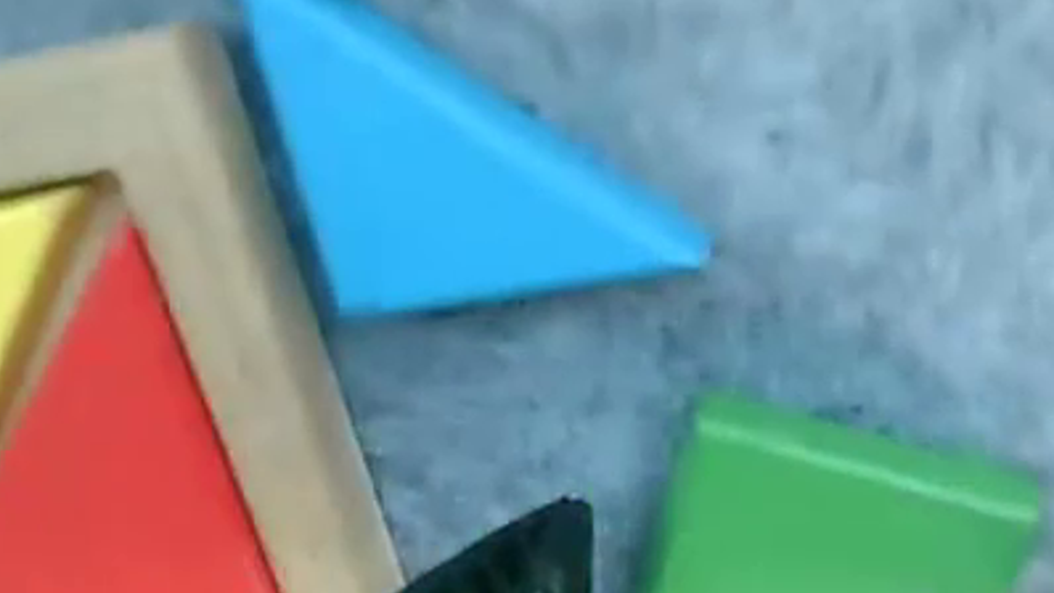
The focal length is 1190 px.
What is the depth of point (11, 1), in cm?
10.8
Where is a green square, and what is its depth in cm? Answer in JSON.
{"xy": [832, 575], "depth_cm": 11.5}
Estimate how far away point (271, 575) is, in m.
0.121
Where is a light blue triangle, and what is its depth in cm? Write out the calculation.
Position in the image: (438, 178)
Opposite edges: (337, 305), (480, 82)
Size in pixels = sqrt((480 - 337)^2 + (305 - 82)^2) = 265 px
True size ≈ 2.4 cm
Distance = focal length * true size / size in pixels = 1190 * 2.4 / 265 = 10.8 cm
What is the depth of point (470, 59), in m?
0.108
